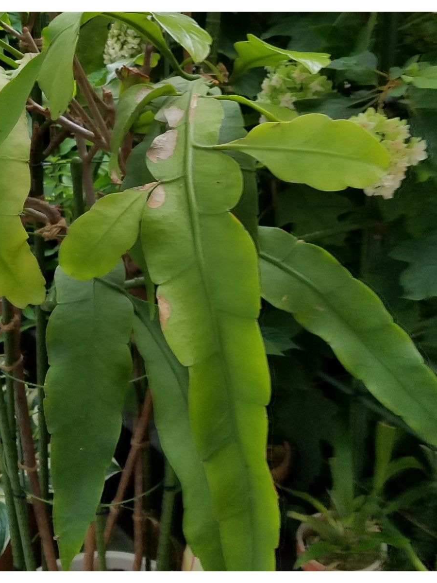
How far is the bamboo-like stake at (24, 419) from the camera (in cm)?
61.0
